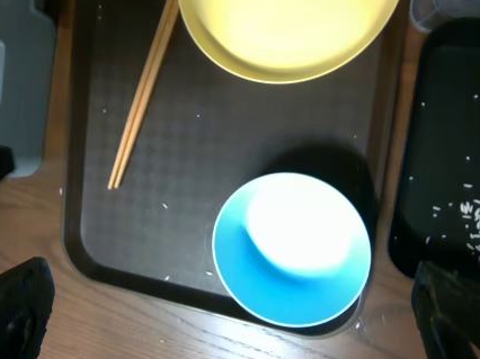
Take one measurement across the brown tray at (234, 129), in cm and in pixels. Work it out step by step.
True size ≈ 30.6 cm
Edge pixels: (71, 121), (385, 163)
Apparent size = √((385 - 71)² + (163 - 121)²) = 317 px
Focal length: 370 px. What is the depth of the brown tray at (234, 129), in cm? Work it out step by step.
Depth = focal length · true size / apparent size = 370 · 30.6 / 317 = 35.7 cm
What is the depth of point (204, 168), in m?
0.34
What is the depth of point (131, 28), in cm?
35.7
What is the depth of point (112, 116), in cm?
36.9
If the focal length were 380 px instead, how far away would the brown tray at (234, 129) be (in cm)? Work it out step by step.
Depth = focal length · true size / apparent size = 380 · 30.6 / 317 = 36.7 cm
